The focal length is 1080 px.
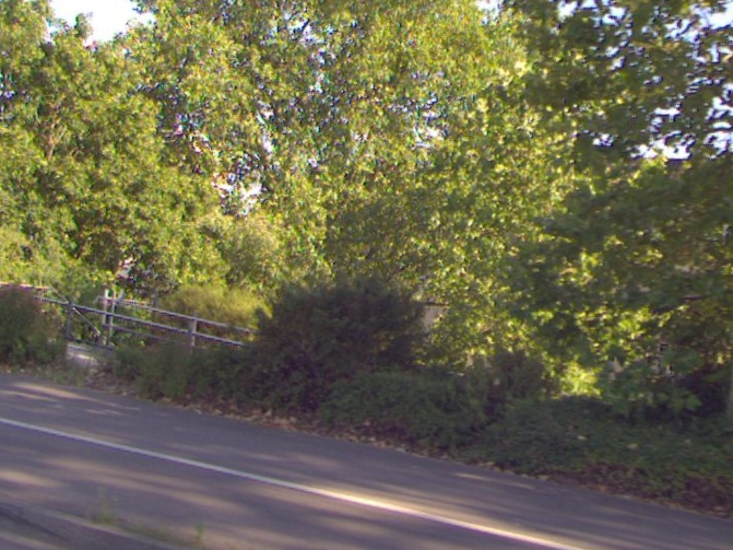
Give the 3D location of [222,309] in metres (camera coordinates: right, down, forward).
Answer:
(-2.26, 0.53, 17.04)

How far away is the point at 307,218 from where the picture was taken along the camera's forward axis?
3521 cm

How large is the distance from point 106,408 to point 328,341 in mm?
2234

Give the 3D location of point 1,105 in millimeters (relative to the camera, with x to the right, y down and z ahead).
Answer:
(-9619, -4273, 28941)

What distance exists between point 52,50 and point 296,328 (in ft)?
63.8

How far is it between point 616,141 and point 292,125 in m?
34.0

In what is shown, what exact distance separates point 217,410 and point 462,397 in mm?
2624

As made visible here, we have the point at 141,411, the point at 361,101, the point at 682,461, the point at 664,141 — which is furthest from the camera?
the point at 361,101

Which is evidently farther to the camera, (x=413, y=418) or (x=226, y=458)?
(x=413, y=418)

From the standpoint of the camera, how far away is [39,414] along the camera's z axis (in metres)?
9.71

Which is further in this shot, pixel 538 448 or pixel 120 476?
pixel 538 448

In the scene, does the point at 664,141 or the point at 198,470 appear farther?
the point at 664,141

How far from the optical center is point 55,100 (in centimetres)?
2858

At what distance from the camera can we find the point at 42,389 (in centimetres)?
1138

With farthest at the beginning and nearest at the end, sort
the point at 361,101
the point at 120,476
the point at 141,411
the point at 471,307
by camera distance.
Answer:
the point at 361,101 → the point at 471,307 → the point at 141,411 → the point at 120,476

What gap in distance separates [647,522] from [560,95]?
418 cm

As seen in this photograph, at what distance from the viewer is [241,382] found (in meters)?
11.2

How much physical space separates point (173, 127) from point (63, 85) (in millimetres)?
13857

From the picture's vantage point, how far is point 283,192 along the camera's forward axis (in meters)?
35.8

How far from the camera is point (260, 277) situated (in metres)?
18.4

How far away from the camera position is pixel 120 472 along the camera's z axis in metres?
7.51

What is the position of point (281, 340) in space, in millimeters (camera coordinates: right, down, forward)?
(-870, 651, 11081)

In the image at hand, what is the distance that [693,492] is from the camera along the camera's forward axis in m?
8.26
